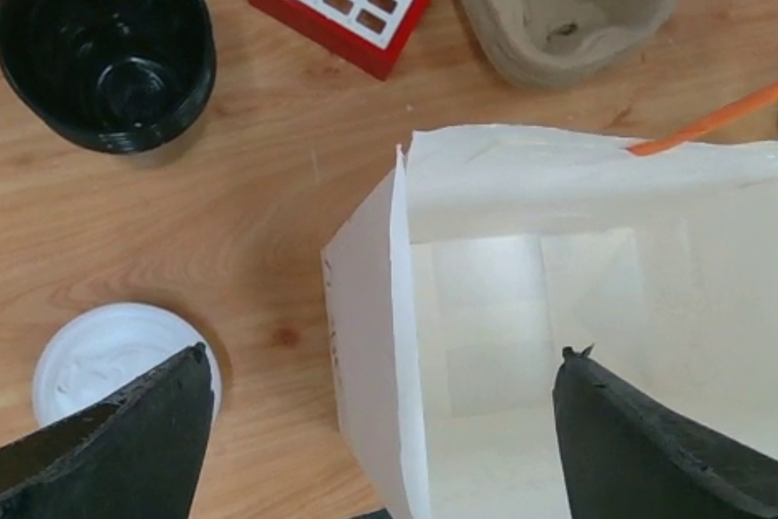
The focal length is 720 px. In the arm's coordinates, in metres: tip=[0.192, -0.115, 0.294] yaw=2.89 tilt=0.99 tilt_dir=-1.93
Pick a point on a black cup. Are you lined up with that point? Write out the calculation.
Black cup: at (105, 45)
Going straight down, the gripper lands at: (305, 351)
Gap right in the image: about -0.111 m
Gap up in the image: about 0.157 m
Image right, in the arm's axes = (cos(yaw), sin(yaw)) = (cos(2.89), sin(2.89)) = (-0.969, 0.249)
Image up, in the arm's axes = (-sin(yaw), cos(yaw)) = (-0.249, -0.969)
Move = gap right * image right + gap up * image up = -0.111 * (-0.969, 0.249) + 0.157 * (-0.249, -0.969) = (0.068, -0.180) m
New position = tip + move = (0.192, -0.115) + (0.068, -0.180) = (0.260, -0.295) m
Distance to move = sqrt(0.068^2 + (-0.180)^2) = 0.192 m
Lined up (within 0.02 m)? 0.192 >= 0.02, so no
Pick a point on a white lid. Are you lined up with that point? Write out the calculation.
White lid: at (120, 339)
Going straight down, the gripper lands at: (305, 351)
Gap right in the image: about -0.100 m
Gap up in the image: about 0.005 m
Image right, in the arm's axes = (cos(yaw), sin(yaw)) = (cos(2.89), sin(2.89)) = (-0.969, 0.249)
Image up, in the arm's axes = (-sin(yaw), cos(yaw)) = (-0.249, -0.969)
Move = gap right * image right + gap up * image up = -0.100 * (-0.969, 0.249) + 0.005 * (-0.249, -0.969) = (0.096, -0.030) m
New position = tip + move = (0.192, -0.115) + (0.096, -0.030) = (0.288, -0.145) m
Distance to move = sqrt(0.096^2 + (-0.030)^2) = 0.101 m
Lined up (within 0.02 m)? 0.101 >= 0.02, so no
